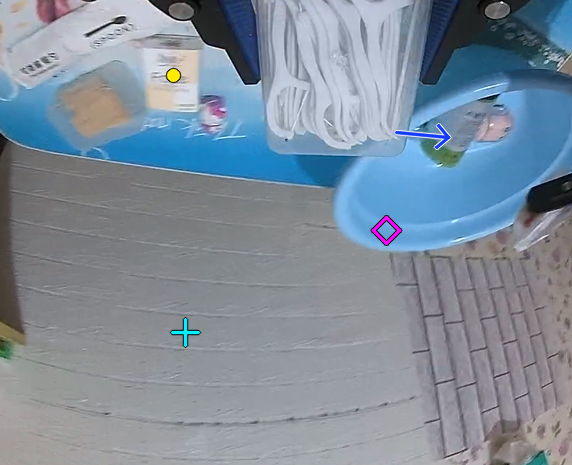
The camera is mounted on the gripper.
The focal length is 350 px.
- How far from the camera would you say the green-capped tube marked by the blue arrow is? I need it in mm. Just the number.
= 268
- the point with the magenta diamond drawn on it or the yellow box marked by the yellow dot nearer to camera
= yellow box marked by the yellow dot
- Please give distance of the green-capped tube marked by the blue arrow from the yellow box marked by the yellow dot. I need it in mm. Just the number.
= 236
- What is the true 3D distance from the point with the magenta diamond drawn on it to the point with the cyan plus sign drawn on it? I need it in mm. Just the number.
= 515
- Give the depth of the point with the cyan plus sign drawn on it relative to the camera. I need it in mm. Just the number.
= 689
